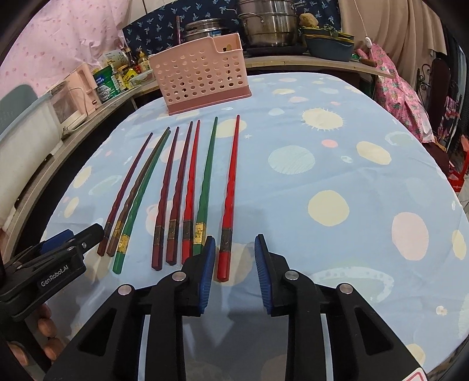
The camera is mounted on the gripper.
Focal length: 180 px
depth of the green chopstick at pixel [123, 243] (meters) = 0.148
